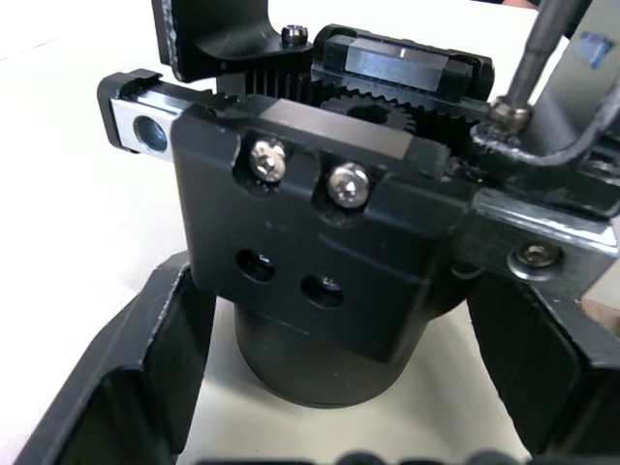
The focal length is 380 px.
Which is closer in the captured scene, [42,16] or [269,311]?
[269,311]

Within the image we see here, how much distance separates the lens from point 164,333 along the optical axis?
6.0 centimetres

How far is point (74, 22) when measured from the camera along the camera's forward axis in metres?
0.268

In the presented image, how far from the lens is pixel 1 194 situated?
0.129 m

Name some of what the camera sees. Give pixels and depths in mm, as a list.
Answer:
- thin metal shaft (530, 53): 45 mm

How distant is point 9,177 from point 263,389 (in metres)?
0.123

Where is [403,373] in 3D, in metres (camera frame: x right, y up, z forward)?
(0.023, -0.036, 0.095)

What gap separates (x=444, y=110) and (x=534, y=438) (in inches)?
2.23

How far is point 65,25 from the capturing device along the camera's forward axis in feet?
0.858

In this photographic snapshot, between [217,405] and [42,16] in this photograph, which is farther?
[42,16]

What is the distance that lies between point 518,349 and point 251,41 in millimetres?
72

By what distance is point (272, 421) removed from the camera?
84mm

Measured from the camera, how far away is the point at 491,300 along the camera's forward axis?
0.076m

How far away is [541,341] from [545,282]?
0.056ft

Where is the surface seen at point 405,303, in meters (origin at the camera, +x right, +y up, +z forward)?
(0.012, -0.009, 0.049)

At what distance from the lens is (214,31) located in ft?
0.201

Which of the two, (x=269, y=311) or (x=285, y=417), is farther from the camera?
(x=285, y=417)

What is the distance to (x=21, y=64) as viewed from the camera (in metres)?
0.209
